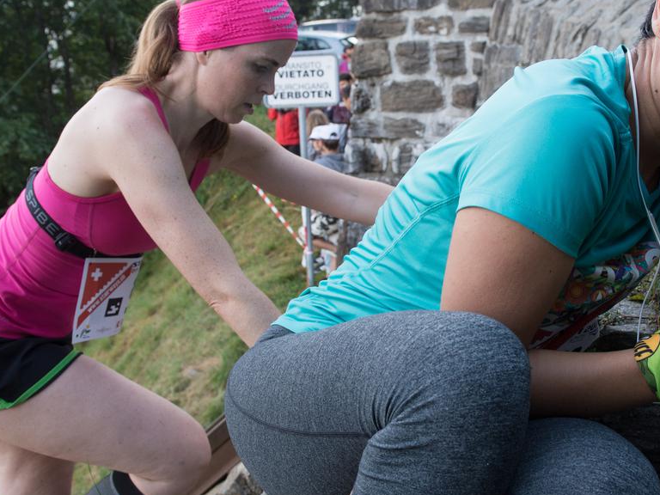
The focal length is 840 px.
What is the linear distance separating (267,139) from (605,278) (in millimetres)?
1237

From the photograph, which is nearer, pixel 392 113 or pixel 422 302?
pixel 422 302

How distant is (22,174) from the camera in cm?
1284

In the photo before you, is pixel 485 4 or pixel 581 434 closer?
pixel 581 434

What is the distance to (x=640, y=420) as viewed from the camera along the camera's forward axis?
155 centimetres

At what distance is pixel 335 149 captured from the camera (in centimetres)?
740

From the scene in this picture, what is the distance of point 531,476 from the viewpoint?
106 cm

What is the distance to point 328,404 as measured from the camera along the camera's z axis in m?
1.13

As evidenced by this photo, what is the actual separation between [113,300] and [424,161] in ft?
3.67

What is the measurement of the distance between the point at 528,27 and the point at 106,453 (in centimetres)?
301

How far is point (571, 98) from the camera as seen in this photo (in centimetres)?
108

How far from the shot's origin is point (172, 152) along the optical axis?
1843 mm

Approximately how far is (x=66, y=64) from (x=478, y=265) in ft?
43.0

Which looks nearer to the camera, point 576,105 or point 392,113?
point 576,105

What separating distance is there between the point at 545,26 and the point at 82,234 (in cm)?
257

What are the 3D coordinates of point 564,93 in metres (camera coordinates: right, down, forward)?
(0.31, -0.20, 1.09)

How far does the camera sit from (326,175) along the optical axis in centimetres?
224

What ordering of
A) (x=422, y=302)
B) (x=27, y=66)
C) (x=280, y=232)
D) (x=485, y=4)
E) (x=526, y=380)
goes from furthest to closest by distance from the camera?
(x=27, y=66) > (x=280, y=232) > (x=485, y=4) > (x=422, y=302) > (x=526, y=380)

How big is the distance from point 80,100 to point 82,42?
3.10ft

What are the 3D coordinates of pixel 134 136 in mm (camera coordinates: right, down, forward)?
(-416, -239, 1834)

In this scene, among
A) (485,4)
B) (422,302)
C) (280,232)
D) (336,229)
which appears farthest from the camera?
(280,232)

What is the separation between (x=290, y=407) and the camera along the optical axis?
3.88 feet

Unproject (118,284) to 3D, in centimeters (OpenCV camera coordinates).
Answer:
(-51, 9, 211)
